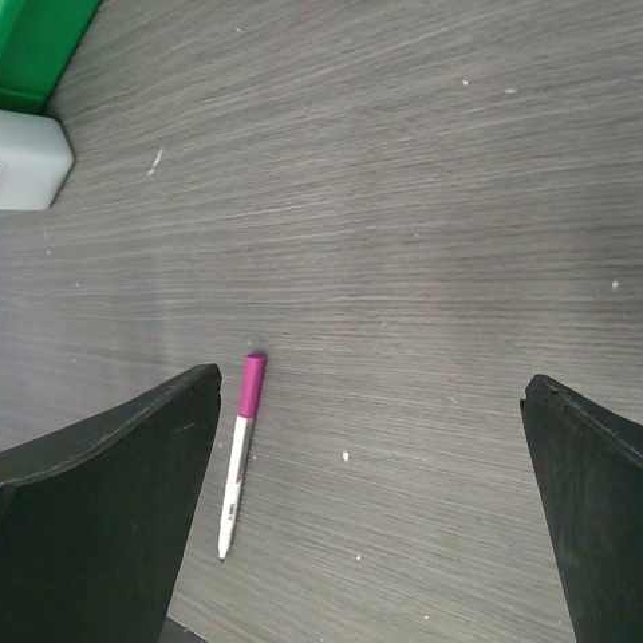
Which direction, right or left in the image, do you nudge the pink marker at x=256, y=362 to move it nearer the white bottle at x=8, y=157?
Left
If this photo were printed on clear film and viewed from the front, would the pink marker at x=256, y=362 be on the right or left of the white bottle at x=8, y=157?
Right
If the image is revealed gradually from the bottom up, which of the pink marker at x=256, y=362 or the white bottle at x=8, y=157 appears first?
The pink marker
